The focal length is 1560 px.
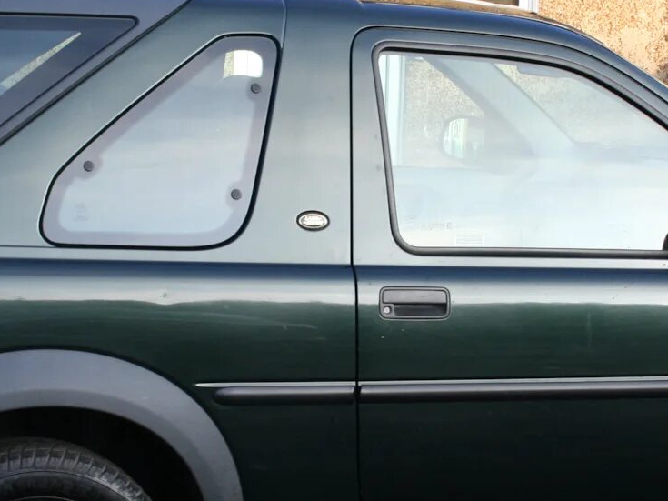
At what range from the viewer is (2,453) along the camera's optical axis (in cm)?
345

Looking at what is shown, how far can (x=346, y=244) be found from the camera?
3645 mm

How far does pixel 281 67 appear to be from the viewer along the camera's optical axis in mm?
3688

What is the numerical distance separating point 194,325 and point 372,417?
1.57 feet

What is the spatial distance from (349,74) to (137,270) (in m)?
0.70

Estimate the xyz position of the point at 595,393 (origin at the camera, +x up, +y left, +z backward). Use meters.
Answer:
(-0.35, -0.63, -3.79)

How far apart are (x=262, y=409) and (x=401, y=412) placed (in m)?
0.33

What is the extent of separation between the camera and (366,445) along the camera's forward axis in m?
3.68

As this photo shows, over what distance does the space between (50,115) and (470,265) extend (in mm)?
1041

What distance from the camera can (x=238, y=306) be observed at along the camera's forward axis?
3.55 m

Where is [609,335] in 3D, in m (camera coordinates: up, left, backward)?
(-0.21, -0.67, -3.78)

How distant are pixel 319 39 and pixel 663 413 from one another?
48.9 inches

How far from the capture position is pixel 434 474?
3.74 meters

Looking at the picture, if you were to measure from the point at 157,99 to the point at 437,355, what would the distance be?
2.89ft

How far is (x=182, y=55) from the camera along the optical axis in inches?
143

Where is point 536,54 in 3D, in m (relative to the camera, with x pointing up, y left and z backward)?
(0.49, -0.50, -3.89)

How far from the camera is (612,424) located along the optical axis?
3.82 metres

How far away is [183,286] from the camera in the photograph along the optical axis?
11.5 ft
